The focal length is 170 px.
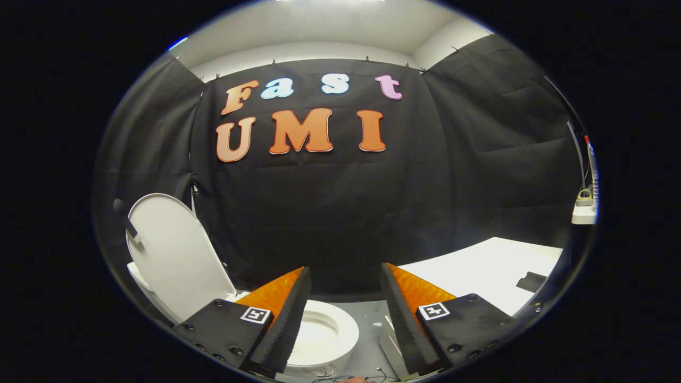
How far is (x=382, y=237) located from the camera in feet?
3.613

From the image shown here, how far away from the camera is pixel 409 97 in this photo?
1016mm

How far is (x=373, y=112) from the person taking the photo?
3.370 feet

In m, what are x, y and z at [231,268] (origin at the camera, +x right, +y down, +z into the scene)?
(-1.063, 0.791, 1.178)

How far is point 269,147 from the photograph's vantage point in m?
1.023

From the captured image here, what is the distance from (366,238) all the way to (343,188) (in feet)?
1.338

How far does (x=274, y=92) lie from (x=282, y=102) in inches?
6.23

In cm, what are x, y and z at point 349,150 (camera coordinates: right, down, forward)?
(2.4, -31.6, 104.6)

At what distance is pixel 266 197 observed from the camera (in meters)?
1.063

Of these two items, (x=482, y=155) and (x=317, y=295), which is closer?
(x=482, y=155)

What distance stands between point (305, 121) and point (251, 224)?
0.907 meters

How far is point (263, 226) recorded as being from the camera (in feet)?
3.588

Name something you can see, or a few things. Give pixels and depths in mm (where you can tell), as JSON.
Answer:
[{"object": "white tabletop", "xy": [479, 271]}, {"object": "black cloth wall", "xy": [341, 212], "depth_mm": 1078}, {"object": "toilet lid", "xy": [173, 253]}, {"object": "seat", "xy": [332, 332]}]

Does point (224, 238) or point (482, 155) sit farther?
point (224, 238)

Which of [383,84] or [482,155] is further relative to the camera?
[383,84]

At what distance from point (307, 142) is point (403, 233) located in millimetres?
936

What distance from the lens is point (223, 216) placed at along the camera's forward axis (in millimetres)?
1098

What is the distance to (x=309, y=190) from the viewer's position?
3.478 ft
